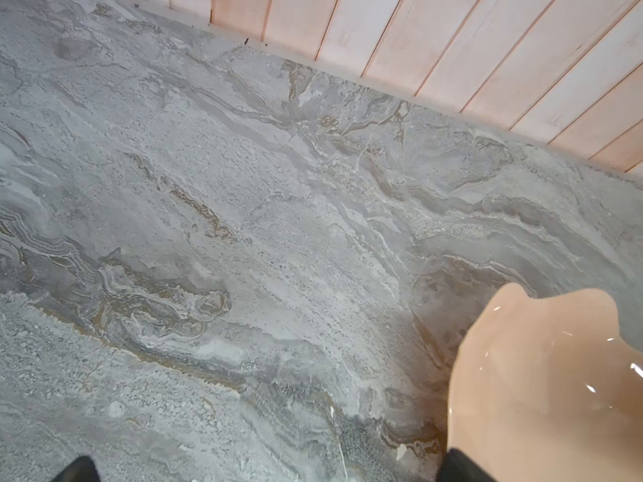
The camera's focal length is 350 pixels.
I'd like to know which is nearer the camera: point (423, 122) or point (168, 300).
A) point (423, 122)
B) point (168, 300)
B
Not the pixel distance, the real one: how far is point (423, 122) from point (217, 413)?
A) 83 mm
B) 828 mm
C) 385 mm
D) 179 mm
C
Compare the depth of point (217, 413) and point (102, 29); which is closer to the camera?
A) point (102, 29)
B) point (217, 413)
B
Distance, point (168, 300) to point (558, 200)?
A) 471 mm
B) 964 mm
A
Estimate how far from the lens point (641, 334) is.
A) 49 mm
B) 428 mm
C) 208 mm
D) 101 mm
B
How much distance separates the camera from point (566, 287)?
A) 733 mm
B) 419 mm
B
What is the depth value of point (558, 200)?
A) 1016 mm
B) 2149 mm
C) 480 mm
C
